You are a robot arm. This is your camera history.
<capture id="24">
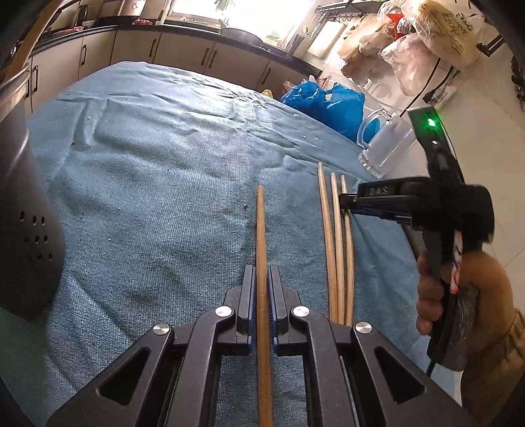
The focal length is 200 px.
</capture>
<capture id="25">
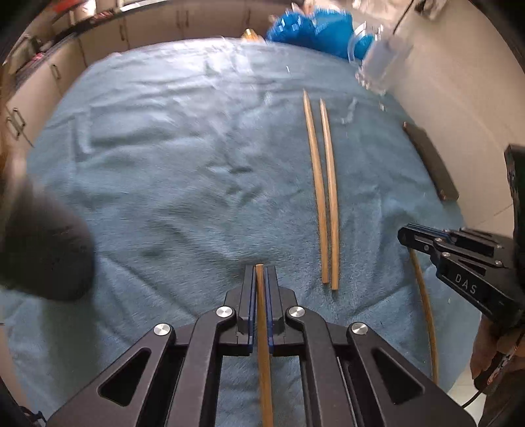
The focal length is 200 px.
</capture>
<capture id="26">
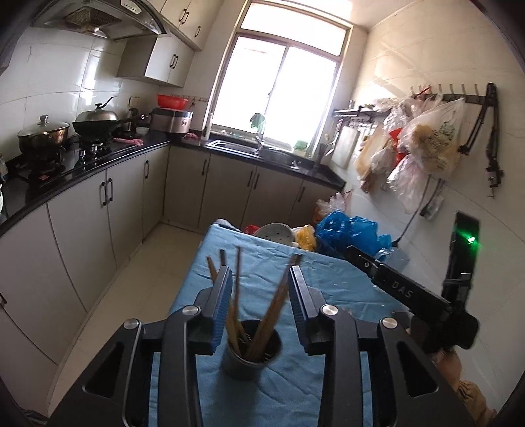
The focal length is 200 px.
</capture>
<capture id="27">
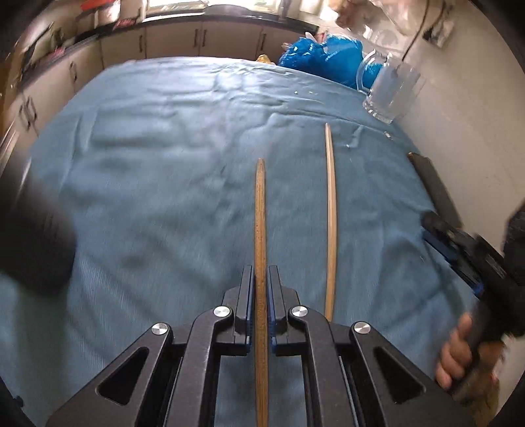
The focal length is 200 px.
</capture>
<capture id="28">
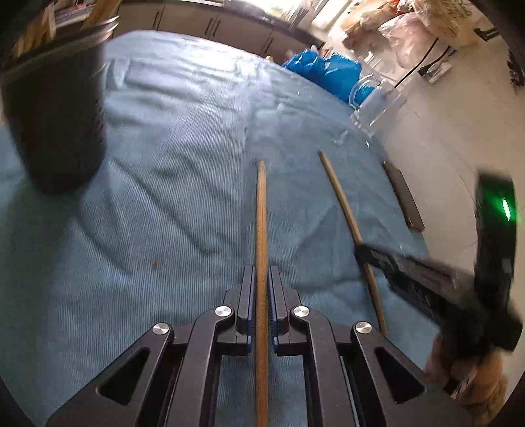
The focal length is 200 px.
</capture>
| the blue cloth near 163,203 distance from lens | 12 centimetres |
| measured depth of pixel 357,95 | 57 centimetres |
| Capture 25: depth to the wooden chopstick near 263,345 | 11 centimetres |
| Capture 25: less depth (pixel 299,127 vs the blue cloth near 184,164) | the blue cloth near 184,164 |
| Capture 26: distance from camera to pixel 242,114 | 188 centimetres |
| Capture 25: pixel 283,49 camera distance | 31 centimetres |
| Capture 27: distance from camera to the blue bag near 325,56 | 47 centimetres |
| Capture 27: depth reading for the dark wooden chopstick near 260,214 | 15 centimetres |
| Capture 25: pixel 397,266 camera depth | 16 centimetres |
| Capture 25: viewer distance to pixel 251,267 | 12 centimetres |
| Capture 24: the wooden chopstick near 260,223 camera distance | 15 centimetres |
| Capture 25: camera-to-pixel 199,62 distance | 24 centimetres |
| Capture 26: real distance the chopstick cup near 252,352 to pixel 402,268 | 59 centimetres |
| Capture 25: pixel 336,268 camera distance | 15 centimetres |
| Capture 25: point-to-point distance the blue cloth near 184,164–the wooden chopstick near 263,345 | 15 centimetres |
